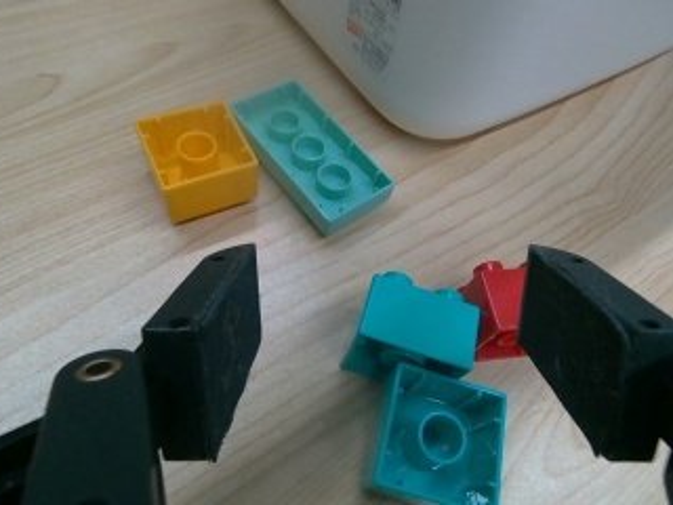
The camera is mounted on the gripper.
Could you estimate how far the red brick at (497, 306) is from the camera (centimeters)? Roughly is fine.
About 13 centimeters.

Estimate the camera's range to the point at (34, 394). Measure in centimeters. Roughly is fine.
About 13 centimeters.

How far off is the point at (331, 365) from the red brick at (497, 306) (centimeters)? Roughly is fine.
About 5 centimeters.

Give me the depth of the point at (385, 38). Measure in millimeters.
About 163 millimeters.

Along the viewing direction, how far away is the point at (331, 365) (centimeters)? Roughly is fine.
About 14 centimeters.

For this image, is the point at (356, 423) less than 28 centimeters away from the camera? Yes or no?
Yes.

